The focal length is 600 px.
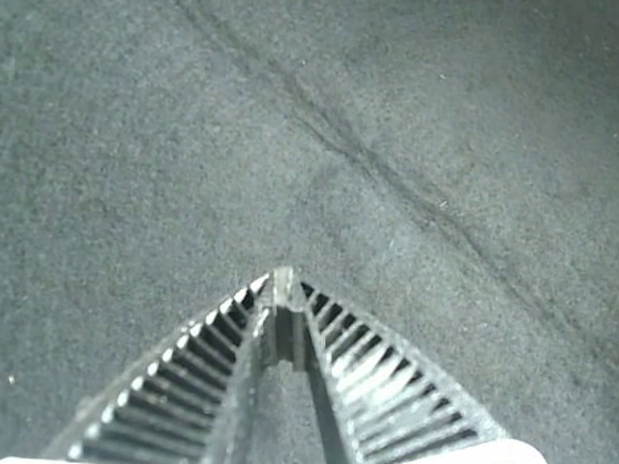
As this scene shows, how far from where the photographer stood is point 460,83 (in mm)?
259

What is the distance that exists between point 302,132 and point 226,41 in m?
0.047

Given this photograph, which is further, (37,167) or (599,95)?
(599,95)

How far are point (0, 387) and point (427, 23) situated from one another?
8.55 inches

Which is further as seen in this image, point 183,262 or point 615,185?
point 615,185

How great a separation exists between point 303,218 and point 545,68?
0.154m

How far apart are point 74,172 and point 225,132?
0.169ft

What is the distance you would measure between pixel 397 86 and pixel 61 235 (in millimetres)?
141

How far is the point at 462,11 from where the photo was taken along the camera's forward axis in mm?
278

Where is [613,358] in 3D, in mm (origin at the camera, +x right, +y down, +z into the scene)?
(114, 48, 223)

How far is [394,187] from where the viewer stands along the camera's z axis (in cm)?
22.6

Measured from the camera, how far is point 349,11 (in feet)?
0.840

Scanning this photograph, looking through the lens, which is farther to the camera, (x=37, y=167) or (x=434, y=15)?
(x=434, y=15)

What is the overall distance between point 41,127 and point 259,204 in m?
0.073

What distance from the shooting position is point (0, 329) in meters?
0.171

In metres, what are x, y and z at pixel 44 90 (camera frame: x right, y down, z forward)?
(-0.087, -0.047, 0.201)

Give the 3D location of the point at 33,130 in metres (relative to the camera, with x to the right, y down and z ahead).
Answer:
(-0.087, -0.032, 0.195)

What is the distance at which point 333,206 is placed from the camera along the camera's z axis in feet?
0.706

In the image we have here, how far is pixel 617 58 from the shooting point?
300 mm

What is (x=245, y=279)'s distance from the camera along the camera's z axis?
19.5 centimetres

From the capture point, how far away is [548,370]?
0.212m
